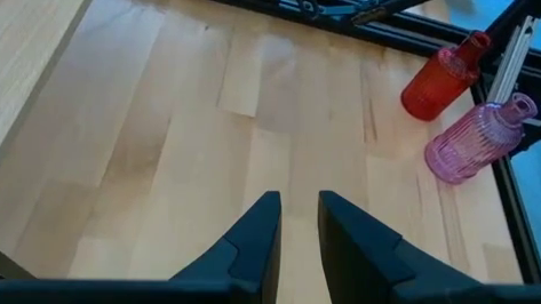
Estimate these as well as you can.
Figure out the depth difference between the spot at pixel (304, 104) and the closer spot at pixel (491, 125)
By about 7.2cm.

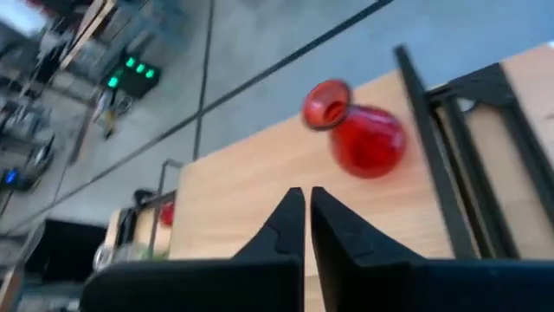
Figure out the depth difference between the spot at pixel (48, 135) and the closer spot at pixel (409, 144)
By about 353.6cm.

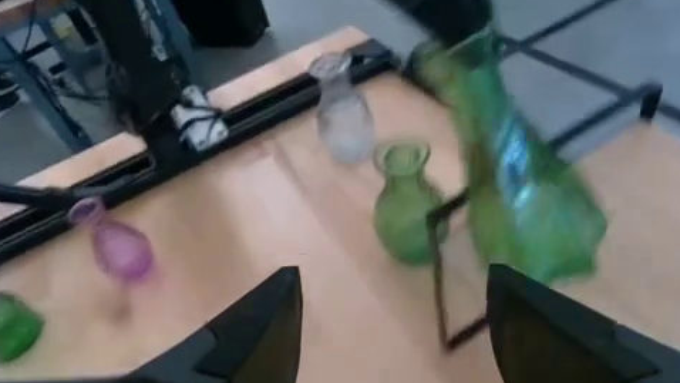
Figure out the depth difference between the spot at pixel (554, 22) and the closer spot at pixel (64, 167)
By about 157.4cm.

